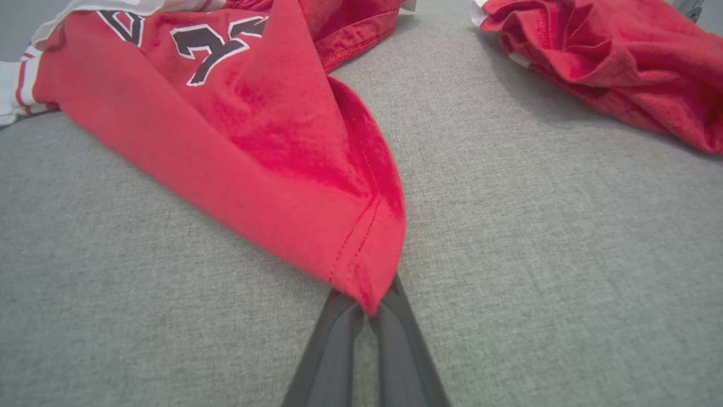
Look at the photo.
How much distance separates the camera from the surface at (290, 249)?

0.098 m

Tell me the distance from the viewpoint to the surface at (177, 143).

0.125 m

Is the surface at (358, 133) nearer to the camera than the surface at (390, 52), or the other way round?

The surface at (358, 133)

Tell me the distance between the surface at (530, 95) and the surface at (177, 143).

0.193 m

